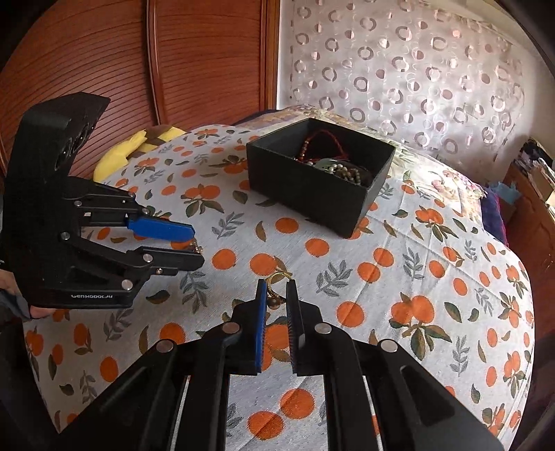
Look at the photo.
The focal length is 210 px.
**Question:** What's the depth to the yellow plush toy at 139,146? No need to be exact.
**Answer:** 0.47m

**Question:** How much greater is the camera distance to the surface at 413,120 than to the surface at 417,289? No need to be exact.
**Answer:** 1.24m

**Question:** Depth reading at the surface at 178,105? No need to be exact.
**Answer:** 0.74m

